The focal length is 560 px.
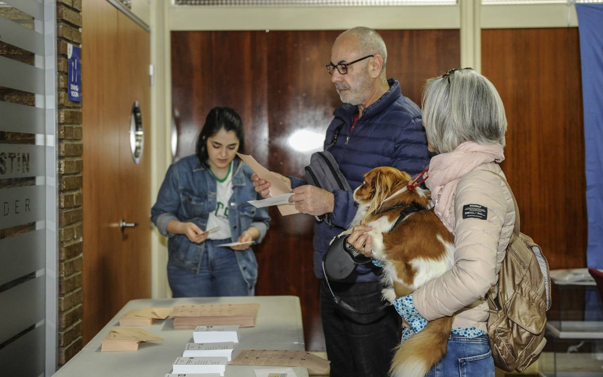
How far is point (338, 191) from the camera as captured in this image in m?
2.18

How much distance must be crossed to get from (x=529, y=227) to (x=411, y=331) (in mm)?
2551

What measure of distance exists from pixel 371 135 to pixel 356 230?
69cm

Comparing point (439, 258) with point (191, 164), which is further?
point (191, 164)

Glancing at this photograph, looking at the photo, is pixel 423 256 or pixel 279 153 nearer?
pixel 423 256

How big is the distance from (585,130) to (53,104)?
125 inches

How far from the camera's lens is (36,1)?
7.52 feet

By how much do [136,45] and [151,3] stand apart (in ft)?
1.36

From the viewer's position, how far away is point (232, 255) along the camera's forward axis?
119 inches

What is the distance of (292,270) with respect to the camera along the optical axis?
13.0 ft

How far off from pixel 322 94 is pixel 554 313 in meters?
2.10

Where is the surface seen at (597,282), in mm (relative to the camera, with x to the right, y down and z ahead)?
(1327, 420, 2518)

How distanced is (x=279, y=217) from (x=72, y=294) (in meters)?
1.69

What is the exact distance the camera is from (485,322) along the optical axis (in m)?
1.56

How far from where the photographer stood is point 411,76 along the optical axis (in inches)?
153

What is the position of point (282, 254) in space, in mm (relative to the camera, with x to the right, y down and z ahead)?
(-137, 468, 3961)

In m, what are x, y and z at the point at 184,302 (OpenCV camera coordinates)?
(-0.51, 0.50, 2.46)

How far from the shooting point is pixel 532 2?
384 centimetres

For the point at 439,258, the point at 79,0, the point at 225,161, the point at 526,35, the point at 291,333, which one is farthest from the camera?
the point at 526,35

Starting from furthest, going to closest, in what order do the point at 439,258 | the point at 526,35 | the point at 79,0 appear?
the point at 526,35 > the point at 79,0 > the point at 439,258

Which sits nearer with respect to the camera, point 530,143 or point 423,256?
point 423,256

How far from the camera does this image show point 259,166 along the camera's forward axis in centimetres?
227

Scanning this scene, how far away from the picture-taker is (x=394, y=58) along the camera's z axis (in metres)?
3.88
